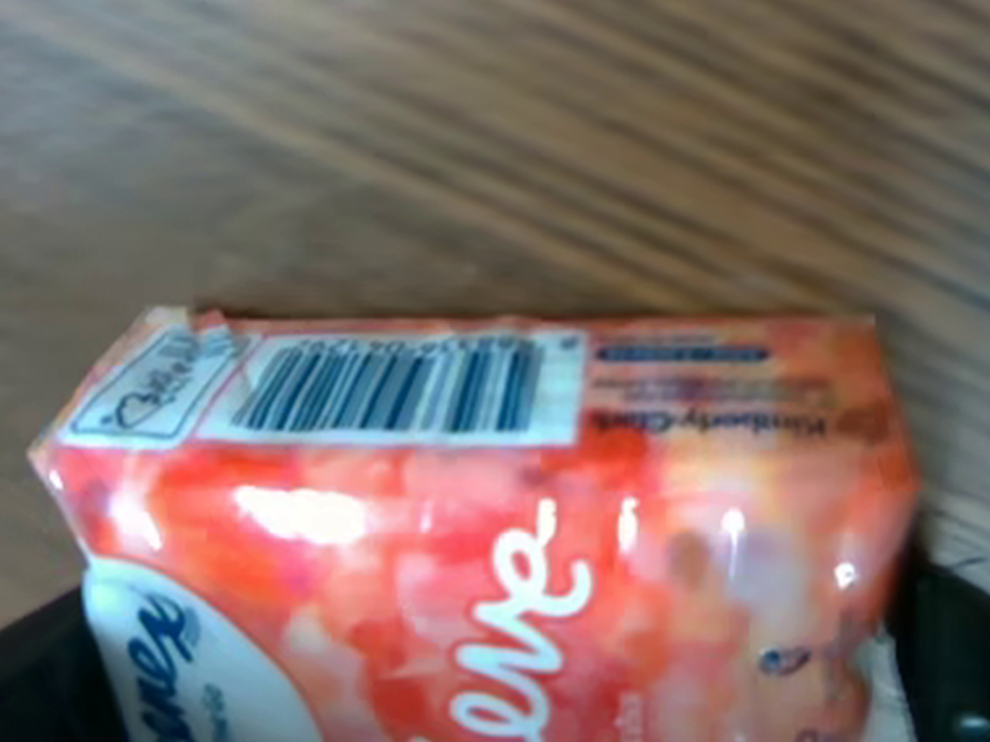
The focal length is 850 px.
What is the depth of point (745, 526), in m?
0.063
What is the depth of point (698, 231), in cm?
8.5
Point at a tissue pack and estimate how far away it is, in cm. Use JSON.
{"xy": [487, 529], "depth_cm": 6.5}
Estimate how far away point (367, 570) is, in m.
0.067
